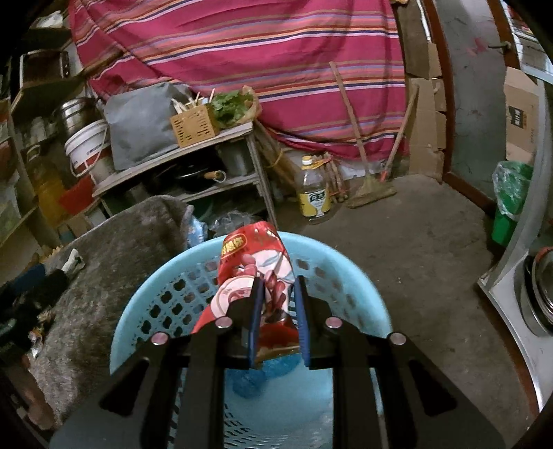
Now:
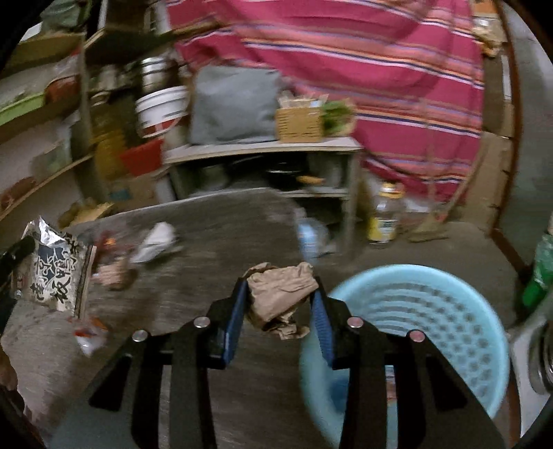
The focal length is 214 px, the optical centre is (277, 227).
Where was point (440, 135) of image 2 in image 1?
[359, 93]
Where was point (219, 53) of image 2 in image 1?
[124, 79]
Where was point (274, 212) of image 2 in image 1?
[147, 216]
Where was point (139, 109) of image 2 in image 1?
[67, 152]
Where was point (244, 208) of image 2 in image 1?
[130, 219]
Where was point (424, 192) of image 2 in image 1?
[358, 155]
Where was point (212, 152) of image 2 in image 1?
[127, 175]
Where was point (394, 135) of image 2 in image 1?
[307, 107]
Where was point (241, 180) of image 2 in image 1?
[164, 193]
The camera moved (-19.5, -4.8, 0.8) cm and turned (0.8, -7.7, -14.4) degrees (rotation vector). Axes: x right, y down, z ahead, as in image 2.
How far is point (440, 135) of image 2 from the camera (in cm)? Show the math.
Match in image 1: (359, 93)
Lens distortion: too large to triangulate
Estimated depth ≈ 89.3 cm
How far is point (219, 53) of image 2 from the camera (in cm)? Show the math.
Match in image 1: (124, 79)
Lens distortion: too large to triangulate
Estimated depth ≈ 78.8 cm
